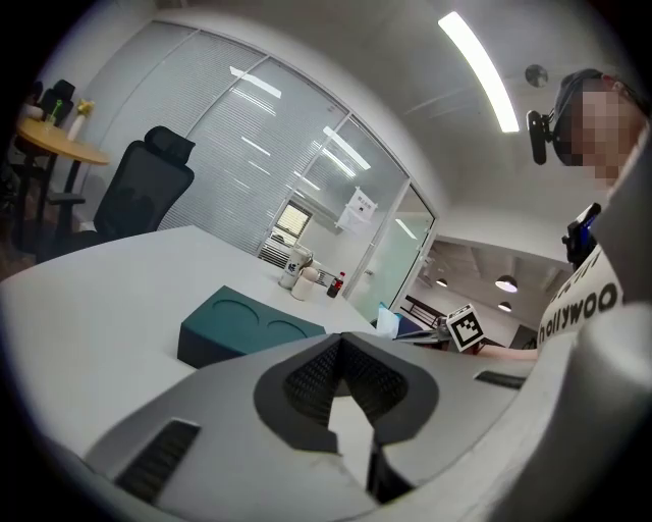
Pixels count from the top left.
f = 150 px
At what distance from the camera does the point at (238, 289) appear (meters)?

0.42

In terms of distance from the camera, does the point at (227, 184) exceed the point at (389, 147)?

no

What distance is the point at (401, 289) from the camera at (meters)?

2.30

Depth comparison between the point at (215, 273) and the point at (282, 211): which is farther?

point at (282, 211)

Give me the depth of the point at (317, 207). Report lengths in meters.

1.42

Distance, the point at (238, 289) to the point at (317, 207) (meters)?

1.16

